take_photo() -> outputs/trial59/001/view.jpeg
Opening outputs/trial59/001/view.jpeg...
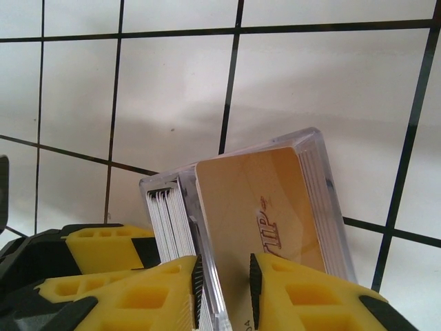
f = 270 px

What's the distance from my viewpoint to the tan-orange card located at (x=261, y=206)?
The tan-orange card located at (x=261, y=206) is at a depth of 10.7 centimetres.

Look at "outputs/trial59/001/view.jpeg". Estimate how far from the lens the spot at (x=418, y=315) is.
The range from the camera to the spot at (x=418, y=315) is 13.4 centimetres.

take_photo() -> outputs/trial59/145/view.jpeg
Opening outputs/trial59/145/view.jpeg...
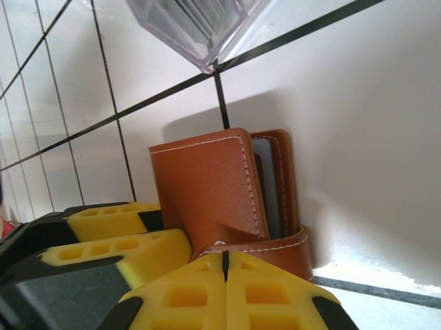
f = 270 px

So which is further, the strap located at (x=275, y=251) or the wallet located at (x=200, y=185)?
For the strap located at (x=275, y=251) versus the wallet located at (x=200, y=185), the deeper object is the wallet.

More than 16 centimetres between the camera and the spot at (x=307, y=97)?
no

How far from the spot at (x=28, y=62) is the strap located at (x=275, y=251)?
The distance from the strap located at (x=275, y=251) to the spot at (x=28, y=62) is 34.4 centimetres.

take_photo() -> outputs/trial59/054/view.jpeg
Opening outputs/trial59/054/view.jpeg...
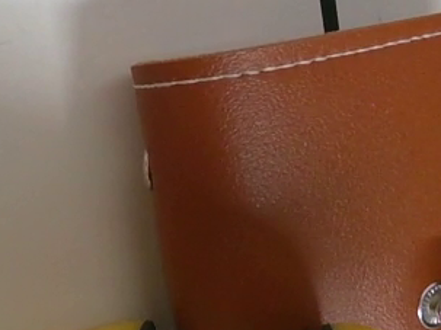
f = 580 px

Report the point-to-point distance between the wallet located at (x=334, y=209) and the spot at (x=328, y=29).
Measured point to point, the wallet located at (x=334, y=209) and the spot at (x=328, y=29) are 3.8 centimetres apart.

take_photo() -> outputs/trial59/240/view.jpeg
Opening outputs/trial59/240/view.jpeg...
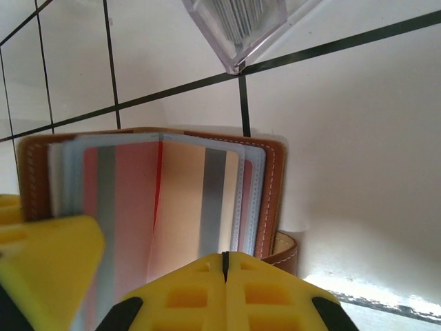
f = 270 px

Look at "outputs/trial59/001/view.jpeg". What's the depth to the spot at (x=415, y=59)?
The camera depth at the spot at (x=415, y=59) is 12.7 centimetres.

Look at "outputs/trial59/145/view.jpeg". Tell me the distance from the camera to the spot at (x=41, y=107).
The camera sees the spot at (x=41, y=107) at a depth of 29.9 centimetres.

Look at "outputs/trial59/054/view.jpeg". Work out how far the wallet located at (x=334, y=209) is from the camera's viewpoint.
The z-distance from the camera to the wallet located at (x=334, y=209) is 9.0 centimetres.

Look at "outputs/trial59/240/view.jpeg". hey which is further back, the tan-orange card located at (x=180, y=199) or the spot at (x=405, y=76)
Of the tan-orange card located at (x=180, y=199) and the spot at (x=405, y=76), the one sitting further away is the tan-orange card located at (x=180, y=199).

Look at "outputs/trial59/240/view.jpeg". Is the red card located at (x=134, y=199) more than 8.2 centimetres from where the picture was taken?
yes

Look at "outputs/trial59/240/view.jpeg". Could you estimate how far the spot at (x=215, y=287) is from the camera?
The range from the camera to the spot at (x=215, y=287) is 6.8 centimetres.

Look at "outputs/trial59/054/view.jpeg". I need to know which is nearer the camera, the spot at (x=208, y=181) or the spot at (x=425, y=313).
Of the spot at (x=208, y=181) and the spot at (x=425, y=313), the shallower in depth is the spot at (x=208, y=181).

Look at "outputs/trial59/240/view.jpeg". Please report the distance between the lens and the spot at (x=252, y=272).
The spot at (x=252, y=272) sits 7.5 centimetres from the camera.

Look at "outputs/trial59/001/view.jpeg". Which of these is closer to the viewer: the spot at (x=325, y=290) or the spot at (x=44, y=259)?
Between the spot at (x=44, y=259) and the spot at (x=325, y=290), the nearer to the camera turns out to be the spot at (x=325, y=290).

